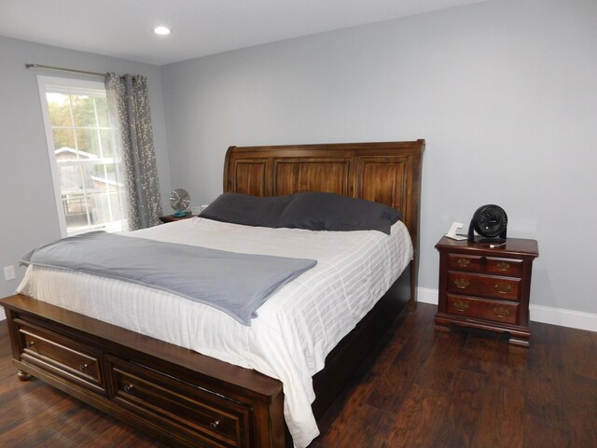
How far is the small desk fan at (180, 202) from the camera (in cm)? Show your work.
Endpoints: (179, 188), (179, 216)
True span ≈ 32.3 cm
Apparent span = 216 − 188 = 28 px
Focal length ≈ 390 px
Depth = focal length × true span / apparent span = 390 × 32.3 / 28 = 449.9 cm
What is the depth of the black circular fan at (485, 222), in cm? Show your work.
Endpoints: (469, 222), (507, 222)
True span ≈ 27.3 cm
Apparent span = 507 − 469 = 38 px
Depth = focal length × true span / apparent span = 390 × 27.3 / 38 = 280.2 cm
